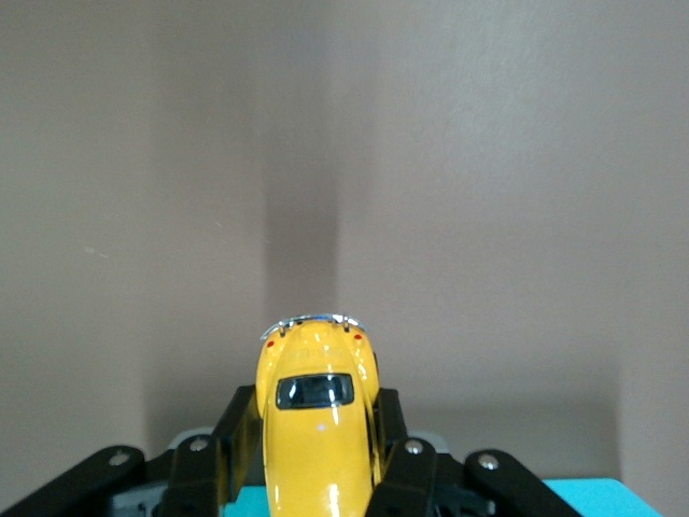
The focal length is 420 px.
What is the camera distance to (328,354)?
14.7 cm

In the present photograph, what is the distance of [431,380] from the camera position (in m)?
0.29

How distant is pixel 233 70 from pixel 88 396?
0.26 m

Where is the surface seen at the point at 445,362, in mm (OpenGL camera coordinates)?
(68, -71, -290)

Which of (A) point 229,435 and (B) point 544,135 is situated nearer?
(A) point 229,435

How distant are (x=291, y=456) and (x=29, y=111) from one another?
0.31 meters

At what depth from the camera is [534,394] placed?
28.7cm

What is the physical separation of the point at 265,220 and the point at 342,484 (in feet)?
0.63

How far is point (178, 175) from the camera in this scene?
0.29 meters

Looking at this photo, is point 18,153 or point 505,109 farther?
point 18,153

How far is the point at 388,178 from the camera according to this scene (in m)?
0.28

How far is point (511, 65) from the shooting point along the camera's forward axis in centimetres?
27.2

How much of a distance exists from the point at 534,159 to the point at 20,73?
0.36 m

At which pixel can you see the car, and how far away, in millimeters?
(318,430), 138 millimeters

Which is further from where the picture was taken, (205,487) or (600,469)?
(600,469)

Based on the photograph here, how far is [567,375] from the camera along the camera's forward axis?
0.28m

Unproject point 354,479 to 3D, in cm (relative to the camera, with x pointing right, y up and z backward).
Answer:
(0.2, -7.2, -13.6)

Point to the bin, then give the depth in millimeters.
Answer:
(581,498), 260 millimeters

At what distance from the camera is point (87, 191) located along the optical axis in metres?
0.30
